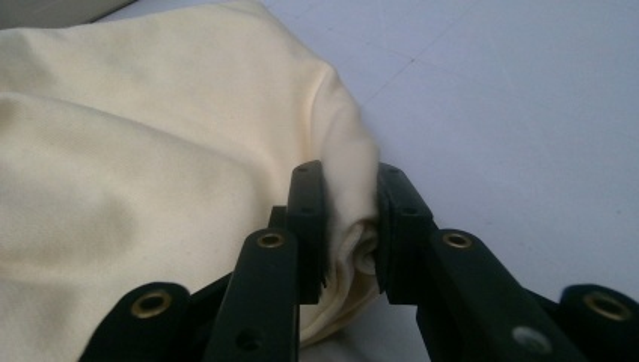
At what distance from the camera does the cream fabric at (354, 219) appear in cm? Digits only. 8
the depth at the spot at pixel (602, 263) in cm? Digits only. 11
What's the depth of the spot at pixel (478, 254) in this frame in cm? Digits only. 7
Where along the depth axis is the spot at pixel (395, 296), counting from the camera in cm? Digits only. 8
